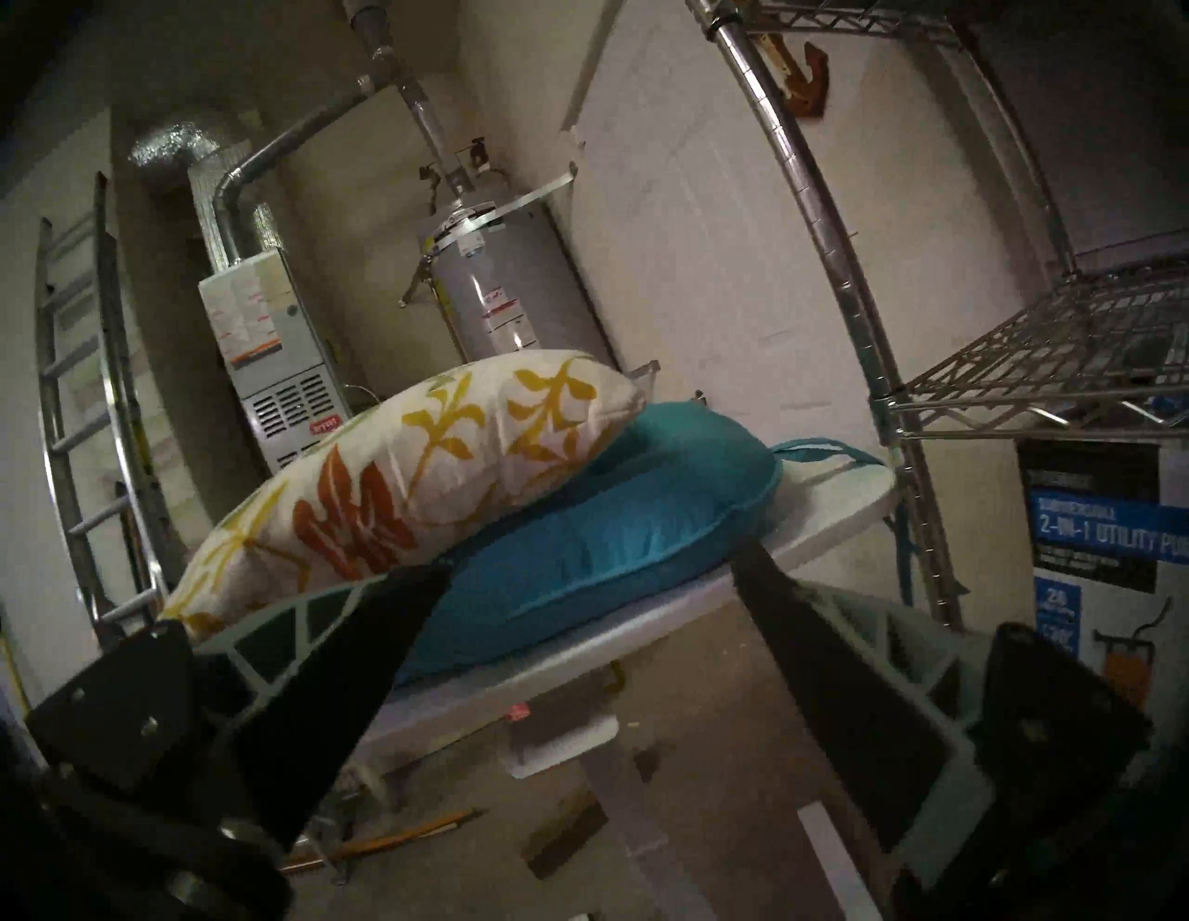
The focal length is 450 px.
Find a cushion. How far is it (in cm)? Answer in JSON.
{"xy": [683, 484], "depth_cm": 29.9}
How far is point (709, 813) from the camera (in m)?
1.009
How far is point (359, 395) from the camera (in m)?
1.762
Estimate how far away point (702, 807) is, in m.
1.036
